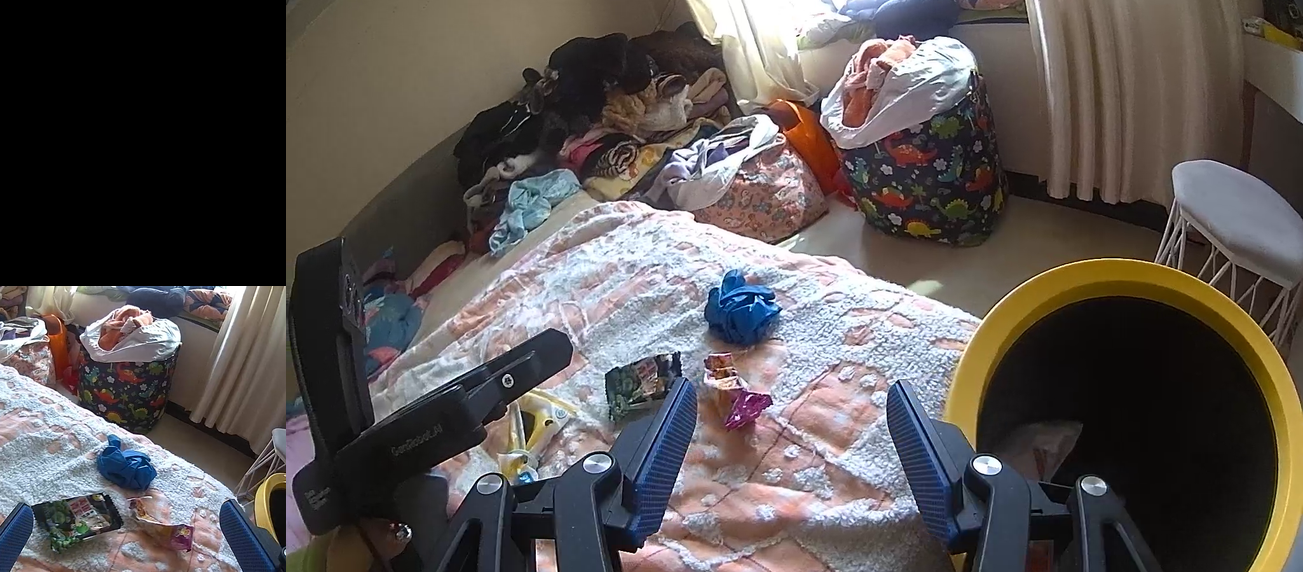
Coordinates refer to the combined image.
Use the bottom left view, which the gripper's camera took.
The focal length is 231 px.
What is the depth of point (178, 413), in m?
1.457
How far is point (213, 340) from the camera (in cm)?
115.5
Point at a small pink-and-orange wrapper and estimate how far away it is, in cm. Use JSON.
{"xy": [161, 528], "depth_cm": 21.2}
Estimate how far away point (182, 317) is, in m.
1.194
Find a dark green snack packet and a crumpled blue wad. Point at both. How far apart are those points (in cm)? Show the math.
Dark green snack packet: at (77, 521), depth ≈ 20.3 cm
Crumpled blue wad: at (125, 467), depth ≈ 26.5 cm
Offset across the image ≈ 6.4 cm
Depth offset = 26.5 - 20.3 = 6.2 cm
Total distance = sqrt(offset across the image^2 + depth offset^2) = sqrt(6.4^2 + 6.2^2) = 8.9 cm
